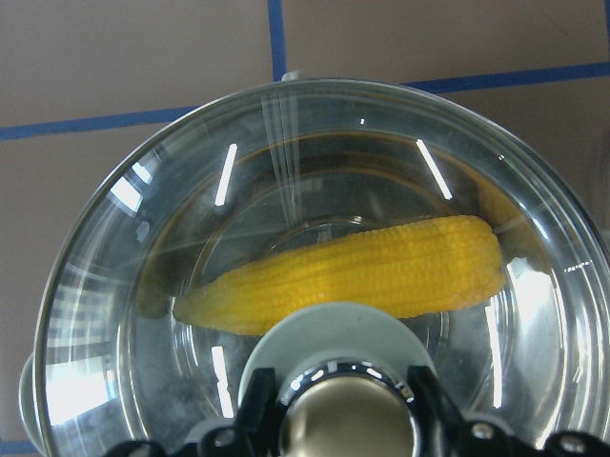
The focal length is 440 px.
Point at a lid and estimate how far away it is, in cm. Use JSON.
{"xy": [274, 168], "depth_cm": 24.0}
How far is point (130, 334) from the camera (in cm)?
23.0
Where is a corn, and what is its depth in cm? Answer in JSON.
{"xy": [433, 266], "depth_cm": 22.0}
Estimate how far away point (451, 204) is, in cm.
23.6
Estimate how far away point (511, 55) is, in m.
0.312
